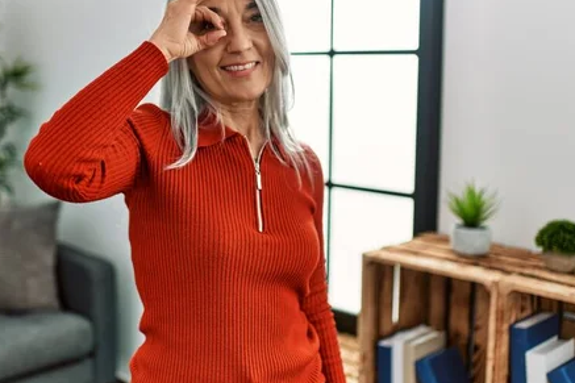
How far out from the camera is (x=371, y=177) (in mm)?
2418

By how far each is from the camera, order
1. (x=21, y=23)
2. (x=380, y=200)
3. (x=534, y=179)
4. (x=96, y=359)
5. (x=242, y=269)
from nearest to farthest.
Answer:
(x=242, y=269)
(x=534, y=179)
(x=380, y=200)
(x=96, y=359)
(x=21, y=23)

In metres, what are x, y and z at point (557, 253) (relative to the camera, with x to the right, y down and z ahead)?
(0.62, 0.14, 1.75)

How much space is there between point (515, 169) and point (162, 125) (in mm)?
1139

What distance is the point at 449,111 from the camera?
6.98ft

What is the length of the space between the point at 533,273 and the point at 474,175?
0.39 m

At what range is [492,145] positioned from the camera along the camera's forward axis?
2.04m

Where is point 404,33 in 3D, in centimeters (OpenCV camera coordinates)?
(35, -47, 224)

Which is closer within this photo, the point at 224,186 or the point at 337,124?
the point at 224,186

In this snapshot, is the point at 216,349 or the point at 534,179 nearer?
the point at 216,349

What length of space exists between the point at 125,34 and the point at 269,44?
173cm

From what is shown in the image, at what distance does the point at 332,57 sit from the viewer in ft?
8.10

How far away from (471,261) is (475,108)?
0.44 m

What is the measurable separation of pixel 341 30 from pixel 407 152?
465 millimetres

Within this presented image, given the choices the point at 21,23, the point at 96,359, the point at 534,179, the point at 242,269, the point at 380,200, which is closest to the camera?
the point at 242,269

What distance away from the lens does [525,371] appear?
176cm

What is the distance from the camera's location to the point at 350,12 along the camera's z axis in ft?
7.85

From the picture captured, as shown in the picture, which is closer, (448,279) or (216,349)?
(216,349)

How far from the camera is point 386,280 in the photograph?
80.4 inches

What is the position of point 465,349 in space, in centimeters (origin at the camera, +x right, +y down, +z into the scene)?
(49, 44, 210)

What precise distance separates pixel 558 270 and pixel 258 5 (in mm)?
991

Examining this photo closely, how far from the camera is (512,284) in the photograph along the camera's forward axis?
5.56 ft

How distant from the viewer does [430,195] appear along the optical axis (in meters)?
2.20
